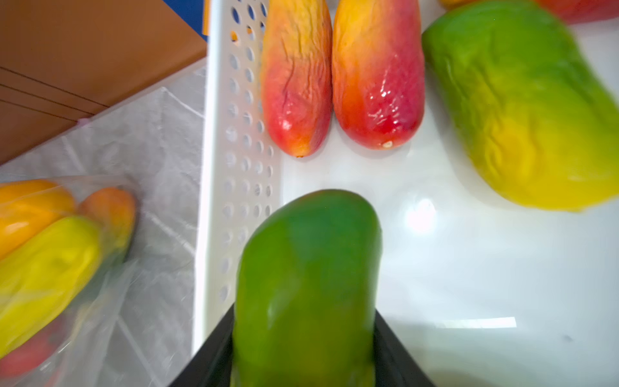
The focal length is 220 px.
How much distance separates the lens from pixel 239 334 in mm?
70

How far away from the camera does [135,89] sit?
305 millimetres

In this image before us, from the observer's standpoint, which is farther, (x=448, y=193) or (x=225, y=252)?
(x=448, y=193)

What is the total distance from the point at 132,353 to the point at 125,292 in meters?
0.063

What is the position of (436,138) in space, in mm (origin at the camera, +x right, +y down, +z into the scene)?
(96, -34, 156)

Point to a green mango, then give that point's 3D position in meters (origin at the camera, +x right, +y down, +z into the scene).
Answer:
(309, 268), at (0.002, 0.023, 0.067)

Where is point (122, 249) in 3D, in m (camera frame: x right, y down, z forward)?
(-0.200, 0.062, 0.240)

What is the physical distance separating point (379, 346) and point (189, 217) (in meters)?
0.222

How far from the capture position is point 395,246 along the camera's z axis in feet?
0.523

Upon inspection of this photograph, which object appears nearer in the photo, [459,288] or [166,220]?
[459,288]

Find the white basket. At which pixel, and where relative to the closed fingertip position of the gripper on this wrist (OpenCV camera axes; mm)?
(235, 140), offset (-44, -80, 45)

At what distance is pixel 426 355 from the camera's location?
0.484 feet

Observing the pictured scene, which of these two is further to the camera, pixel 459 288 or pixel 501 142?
pixel 459 288

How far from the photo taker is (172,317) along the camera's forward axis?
23.0cm

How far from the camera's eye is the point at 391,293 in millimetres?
158

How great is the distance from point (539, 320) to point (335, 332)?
15.0cm

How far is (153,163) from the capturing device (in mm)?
263

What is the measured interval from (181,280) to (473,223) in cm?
26.7

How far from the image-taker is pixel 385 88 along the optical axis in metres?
0.125
